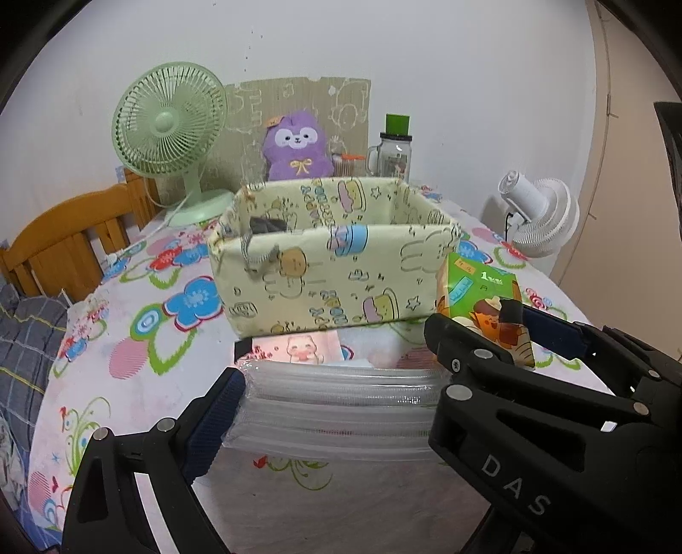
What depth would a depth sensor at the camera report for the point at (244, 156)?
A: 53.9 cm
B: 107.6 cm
A
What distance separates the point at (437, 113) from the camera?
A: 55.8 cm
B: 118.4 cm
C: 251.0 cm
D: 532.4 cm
A
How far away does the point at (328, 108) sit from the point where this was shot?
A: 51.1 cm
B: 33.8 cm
A
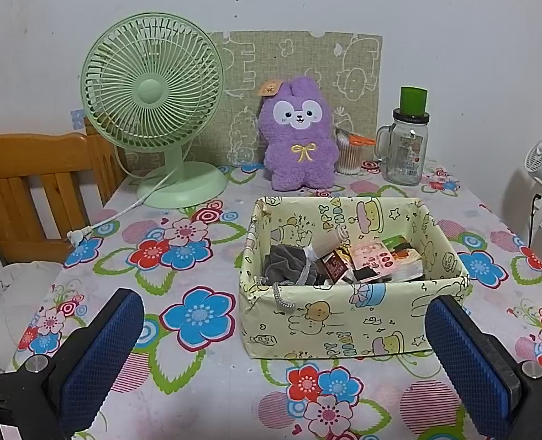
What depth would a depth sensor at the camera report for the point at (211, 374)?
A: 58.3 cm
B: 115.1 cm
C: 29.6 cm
C
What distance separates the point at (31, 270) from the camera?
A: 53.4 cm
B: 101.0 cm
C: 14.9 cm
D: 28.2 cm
A
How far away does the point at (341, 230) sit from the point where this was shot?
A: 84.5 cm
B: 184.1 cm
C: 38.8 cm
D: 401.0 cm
C
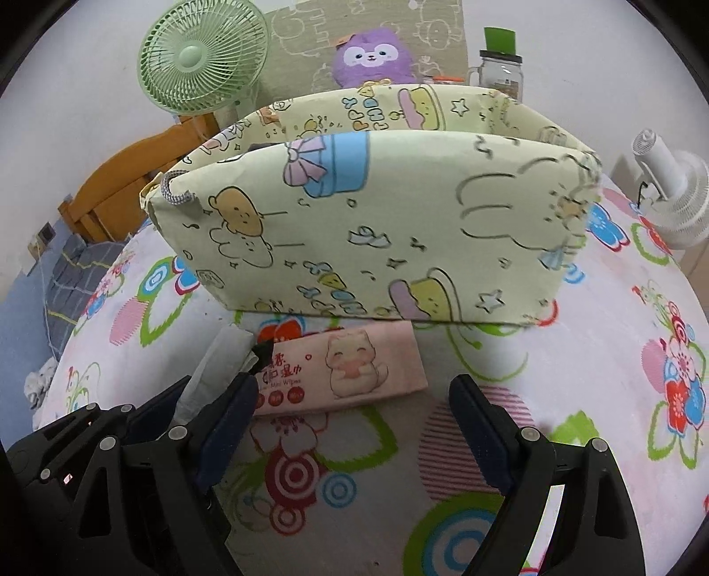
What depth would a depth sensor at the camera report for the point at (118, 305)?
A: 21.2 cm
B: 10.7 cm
A
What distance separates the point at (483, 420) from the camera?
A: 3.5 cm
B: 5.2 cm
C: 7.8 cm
C
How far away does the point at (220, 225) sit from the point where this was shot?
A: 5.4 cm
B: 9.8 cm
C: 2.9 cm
B
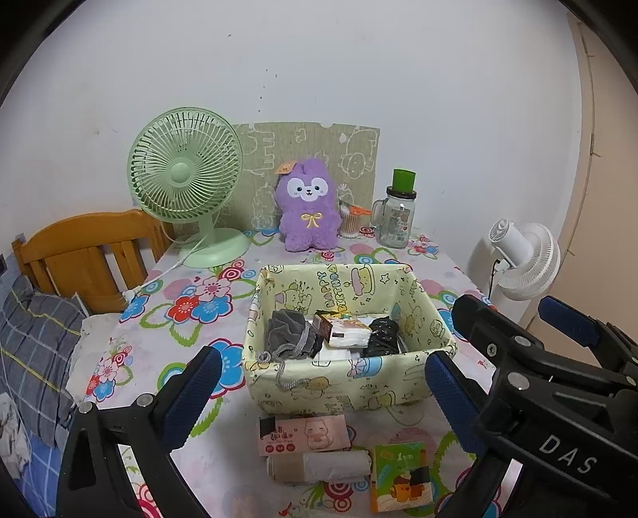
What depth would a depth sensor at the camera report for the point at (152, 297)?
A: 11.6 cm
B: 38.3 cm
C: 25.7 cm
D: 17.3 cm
B
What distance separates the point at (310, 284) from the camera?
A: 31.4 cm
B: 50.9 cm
A
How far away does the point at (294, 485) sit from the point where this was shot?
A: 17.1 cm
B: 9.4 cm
A
